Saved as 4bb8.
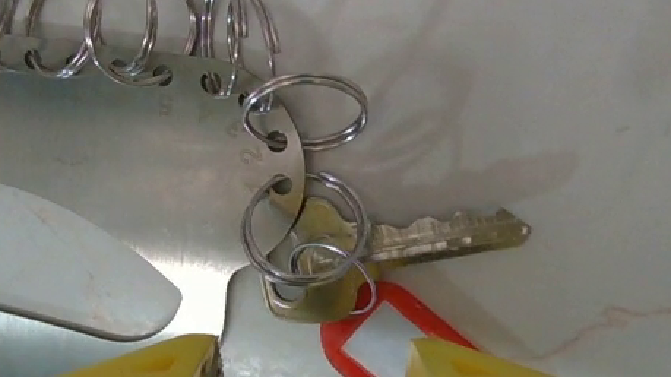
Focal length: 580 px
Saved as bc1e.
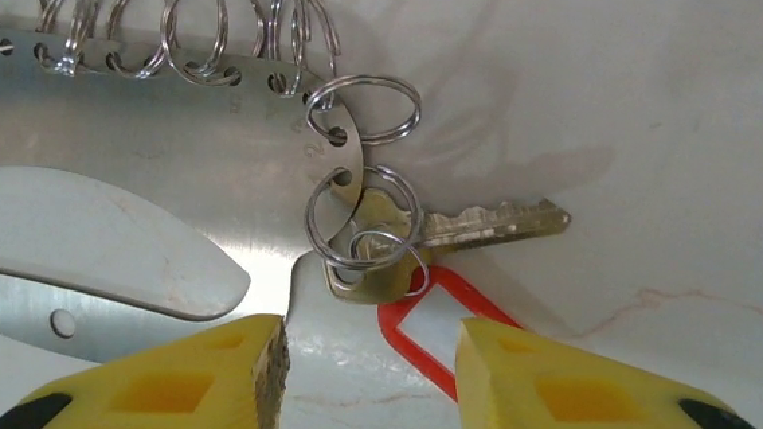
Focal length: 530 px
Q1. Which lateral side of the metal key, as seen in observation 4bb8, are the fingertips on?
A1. Left

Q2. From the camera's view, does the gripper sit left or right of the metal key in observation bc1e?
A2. Left

